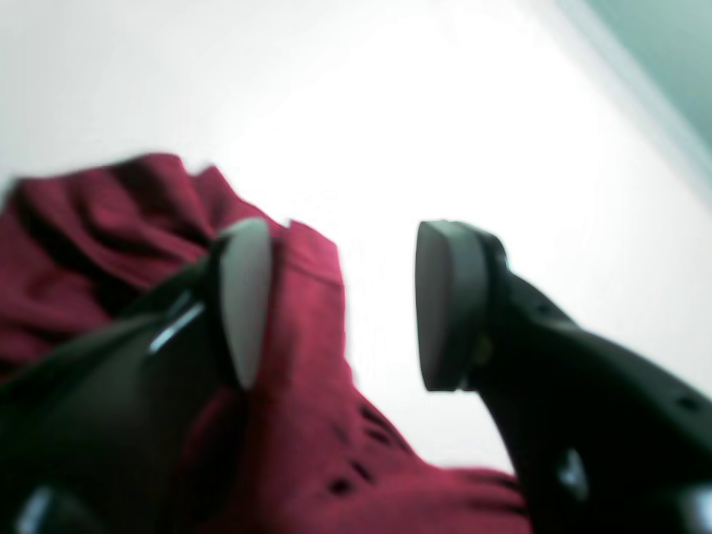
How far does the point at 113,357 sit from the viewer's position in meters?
0.06

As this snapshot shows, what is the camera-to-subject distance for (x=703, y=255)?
43.8cm

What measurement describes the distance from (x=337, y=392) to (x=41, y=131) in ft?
0.53

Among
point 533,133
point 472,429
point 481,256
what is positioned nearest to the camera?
point 481,256

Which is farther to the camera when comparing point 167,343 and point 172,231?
point 172,231

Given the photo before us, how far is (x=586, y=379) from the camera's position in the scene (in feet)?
0.21

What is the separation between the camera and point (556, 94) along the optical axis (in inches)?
15.12

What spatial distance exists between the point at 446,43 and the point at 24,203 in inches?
11.97

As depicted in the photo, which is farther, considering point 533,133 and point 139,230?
point 533,133

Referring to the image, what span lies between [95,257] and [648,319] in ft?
1.29

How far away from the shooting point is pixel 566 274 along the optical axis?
30.0cm

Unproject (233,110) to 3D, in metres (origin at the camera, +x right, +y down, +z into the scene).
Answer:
(-0.063, -0.079, 0.204)

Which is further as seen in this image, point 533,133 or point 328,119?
point 533,133

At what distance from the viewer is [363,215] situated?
224mm

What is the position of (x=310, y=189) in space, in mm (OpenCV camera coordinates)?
(-24, -41, 212)

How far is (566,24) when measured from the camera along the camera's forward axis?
0.45 metres

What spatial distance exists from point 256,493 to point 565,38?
0.51 meters

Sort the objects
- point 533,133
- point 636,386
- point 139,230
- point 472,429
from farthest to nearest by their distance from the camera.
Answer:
1. point 533,133
2. point 472,429
3. point 139,230
4. point 636,386

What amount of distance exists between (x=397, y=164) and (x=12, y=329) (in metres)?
0.20

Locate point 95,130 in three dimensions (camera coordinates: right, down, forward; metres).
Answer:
(-0.110, -0.057, 0.167)

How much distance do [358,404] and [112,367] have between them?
13.9cm

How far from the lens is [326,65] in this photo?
0.817ft

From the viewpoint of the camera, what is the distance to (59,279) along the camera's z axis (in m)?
0.14
